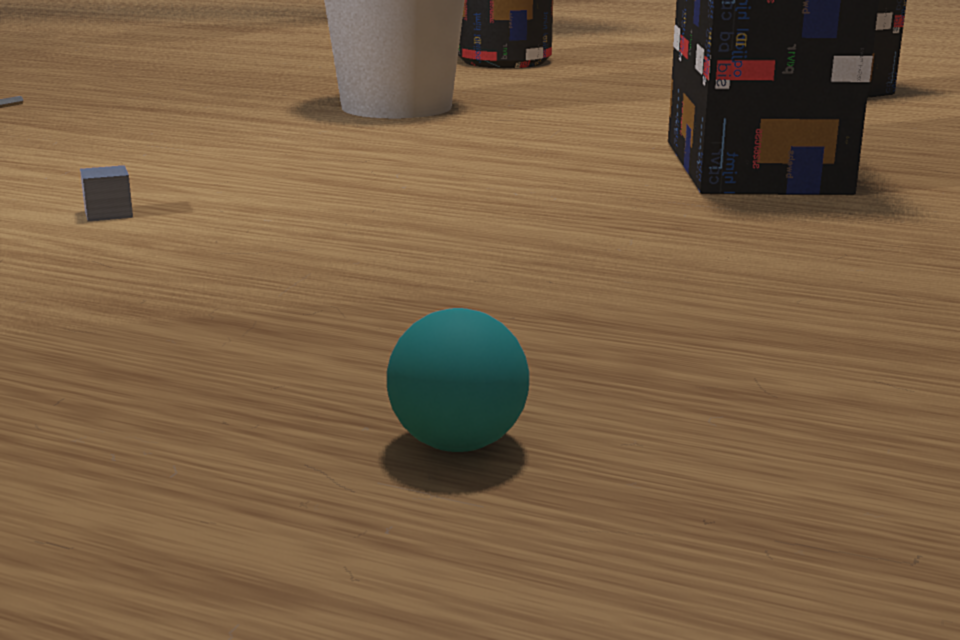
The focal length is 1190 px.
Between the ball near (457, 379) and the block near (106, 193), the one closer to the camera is the ball.
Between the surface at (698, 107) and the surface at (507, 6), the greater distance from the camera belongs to the surface at (507, 6).
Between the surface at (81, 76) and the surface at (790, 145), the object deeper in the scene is the surface at (81, 76).
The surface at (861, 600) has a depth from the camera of 219 mm.
